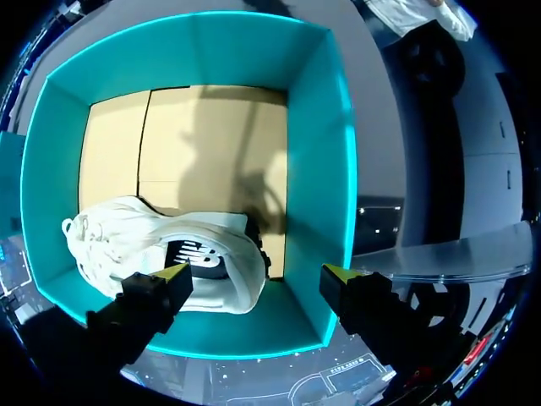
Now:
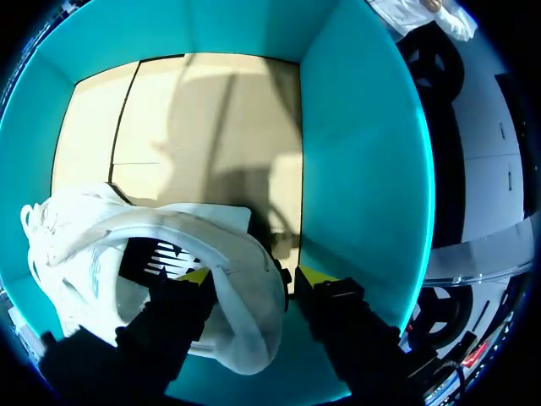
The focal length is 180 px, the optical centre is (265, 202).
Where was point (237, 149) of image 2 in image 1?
[238, 166]
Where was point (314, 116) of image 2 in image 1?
[297, 140]
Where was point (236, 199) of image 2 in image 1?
[239, 204]
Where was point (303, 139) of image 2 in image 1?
[290, 156]
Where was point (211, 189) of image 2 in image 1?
[221, 198]
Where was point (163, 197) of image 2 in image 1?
[183, 206]
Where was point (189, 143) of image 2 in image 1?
[202, 162]
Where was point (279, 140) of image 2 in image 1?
[271, 158]
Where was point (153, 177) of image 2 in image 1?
[175, 189]
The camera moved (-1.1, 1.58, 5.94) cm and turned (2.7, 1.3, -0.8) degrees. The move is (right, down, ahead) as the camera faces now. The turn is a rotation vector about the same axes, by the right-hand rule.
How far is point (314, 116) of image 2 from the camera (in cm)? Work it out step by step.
In image 1: (297, 140)
Lens distortion: too large to triangulate
Depth by eye ≈ 15.1 cm
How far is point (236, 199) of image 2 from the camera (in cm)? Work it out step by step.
In image 1: (239, 204)
Lens distortion: small
Corrected for the turn = (239, 204) rotated by (-2.7, -1.3, 0.8) degrees = (235, 212)
Disparity in y = 212 − 199 = 13 px
Pixels from centre = 212 − 202 = 10 px
Depth = (focal length × move down − pixels from centre × move ahead) ÷ disparity = (180 × 1.58 − 10 × 5.94) ÷ 13 = (284.4 − 59.4) ÷ 13 = 225 ÷ 13 = 17.3 cm
